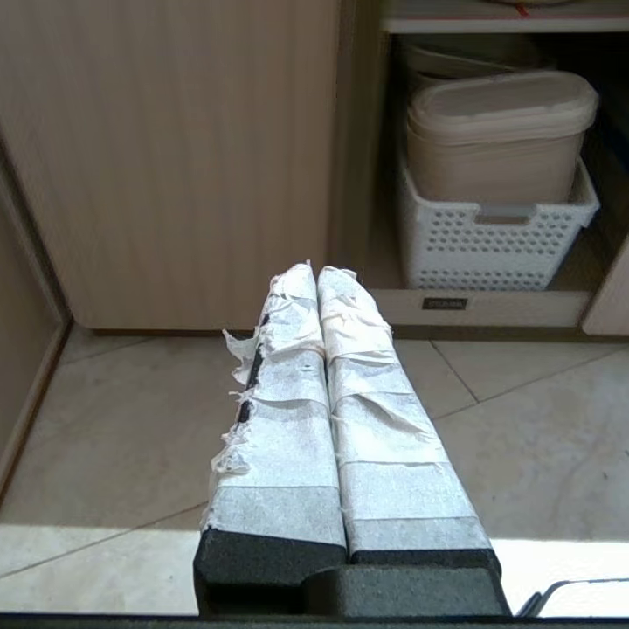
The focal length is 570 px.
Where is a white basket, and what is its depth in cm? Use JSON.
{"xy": [479, 245], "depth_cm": 85.6}
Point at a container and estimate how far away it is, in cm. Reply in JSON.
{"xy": [498, 127], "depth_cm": 74.2}
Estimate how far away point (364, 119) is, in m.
0.669
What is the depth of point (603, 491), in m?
0.786
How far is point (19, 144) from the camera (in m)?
0.720
